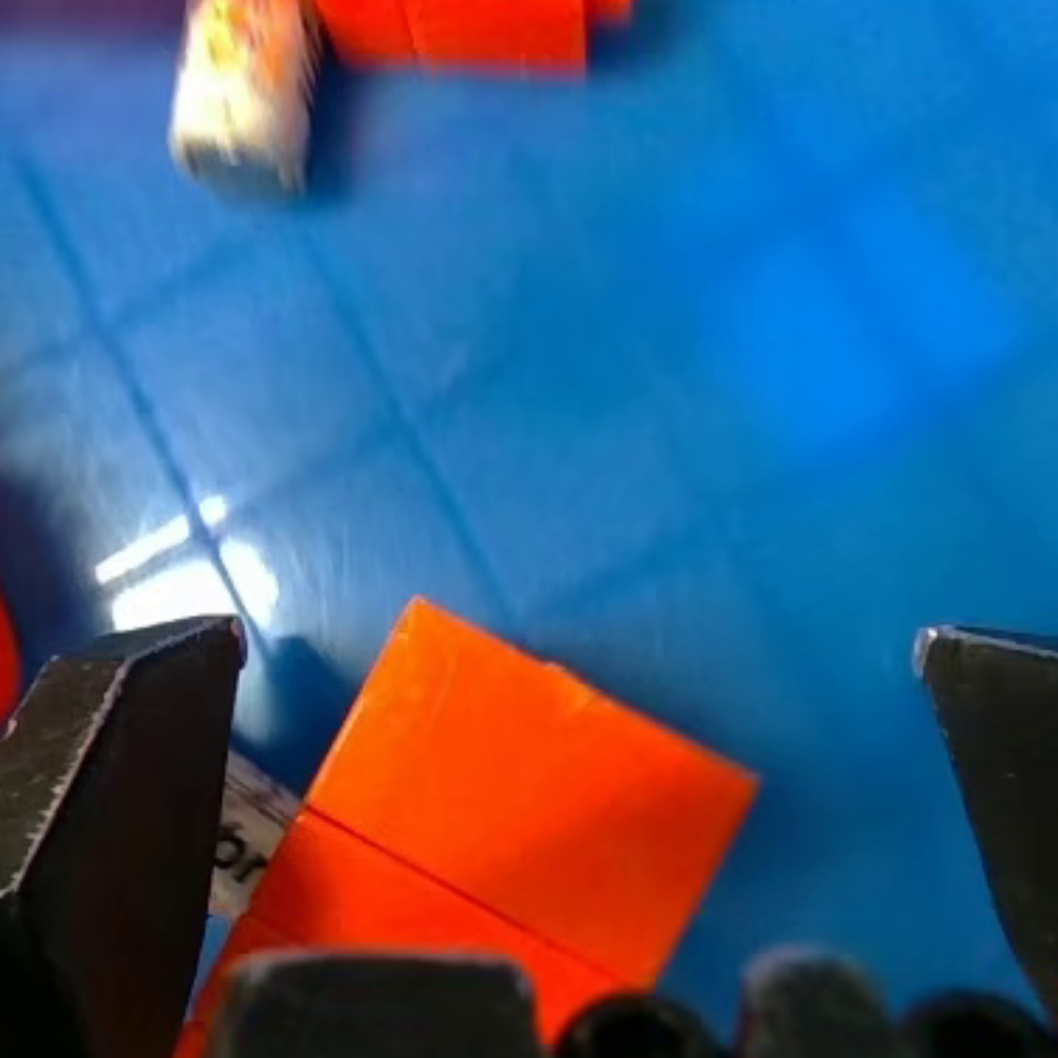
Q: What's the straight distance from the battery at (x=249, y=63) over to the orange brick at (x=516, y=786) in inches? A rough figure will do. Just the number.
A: 3
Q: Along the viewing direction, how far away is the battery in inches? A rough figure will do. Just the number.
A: 4
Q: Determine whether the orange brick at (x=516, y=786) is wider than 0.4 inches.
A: Yes.
